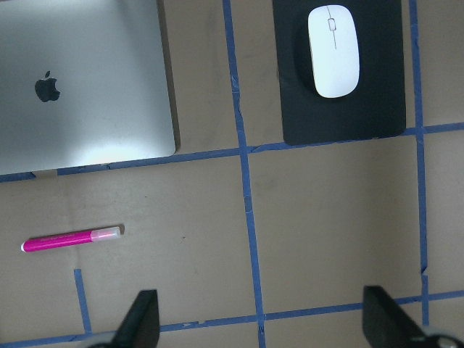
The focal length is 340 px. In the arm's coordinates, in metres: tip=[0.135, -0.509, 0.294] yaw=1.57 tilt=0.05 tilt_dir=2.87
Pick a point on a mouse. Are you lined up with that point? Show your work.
Mouse: pixel (330, 23)
Spot straight below the gripper: (240, 202)
Gap right in the picture ≈ 0.114 m
Gap up in the picture ≈ 0.222 m
Picture right, in the arm's axes = (cos(yaw), sin(yaw)) = (cos(1.57), sin(1.57)) = (0.001, 1.000)
Picture up, in the arm's axes = (-sin(yaw), cos(yaw)) = (-1.000, 0.001)
Move = gap right × picture right + gap up × picture up = 0.114 × (0.001, 1.000) + 0.222 × (-1.000, 0.001) = (-0.222, 0.114) m
New position = tip + move = (0.135, -0.509) + (-0.222, 0.114) = (-0.087, -0.395) m
Distance to move = √((-0.222)² + 0.114²) = 0.250 m
Lined up (within 0.02 m)? 0.250 ≥ 0.02, so no
